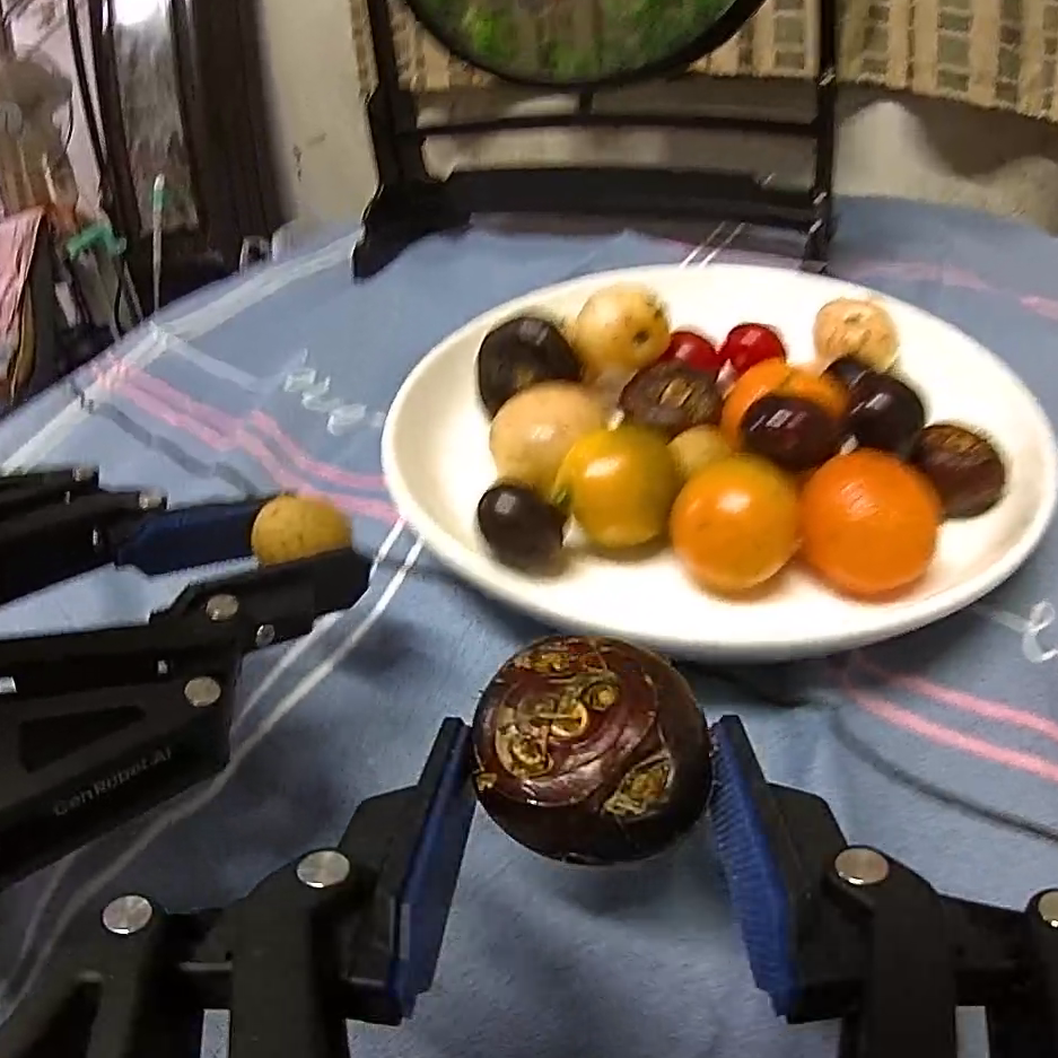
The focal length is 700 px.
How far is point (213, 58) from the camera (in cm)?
104.3
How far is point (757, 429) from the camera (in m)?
0.21
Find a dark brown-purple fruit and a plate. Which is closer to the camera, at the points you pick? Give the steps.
Dark brown-purple fruit: pixel (593, 767), depth ≈ 10.4 cm
Plate: pixel (1003, 569), depth ≈ 17.1 cm
Comparison: 10.4 < 17.1
Answer: dark brown-purple fruit
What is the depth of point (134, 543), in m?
0.15
